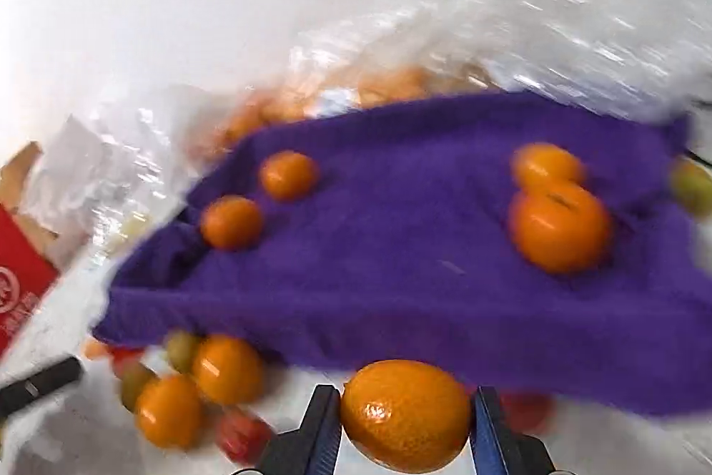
What's the actual width across the orange located at [406, 415]? 34 millimeters
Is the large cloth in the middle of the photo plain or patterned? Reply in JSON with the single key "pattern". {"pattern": "plain"}
depth from camera for the purple towel located at [412, 265] 229 millimeters
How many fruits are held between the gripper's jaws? Just one
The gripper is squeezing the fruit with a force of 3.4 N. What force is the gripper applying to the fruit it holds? 3.4 N
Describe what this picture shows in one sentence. A gripper holds an orange fruit in front of a purple cloth with more orange fruits on it, with other fruits and clear plastic bags around it.
distance camera the orange located at [406, 415] 102 millimeters
